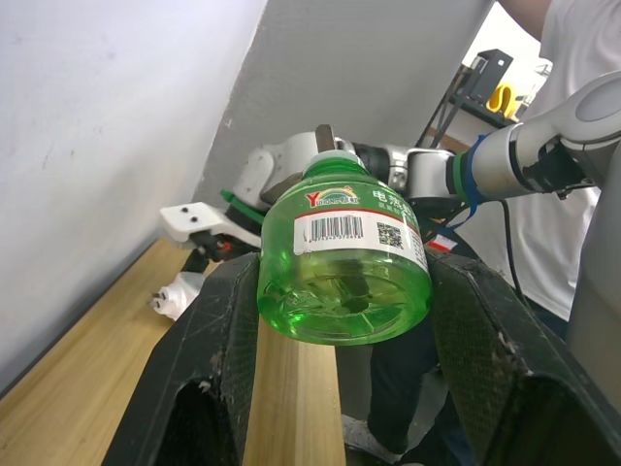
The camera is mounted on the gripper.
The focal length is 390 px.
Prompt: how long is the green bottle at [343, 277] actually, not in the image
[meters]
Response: About 0.062 meters.

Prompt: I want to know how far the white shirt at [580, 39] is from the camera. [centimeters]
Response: About 70.6 centimeters.

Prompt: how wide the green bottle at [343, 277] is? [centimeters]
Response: About 3.9 centimeters.

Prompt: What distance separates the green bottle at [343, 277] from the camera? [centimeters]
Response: About 8.5 centimeters.

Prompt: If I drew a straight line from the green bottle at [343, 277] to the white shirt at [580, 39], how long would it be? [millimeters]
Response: About 885 millimeters.

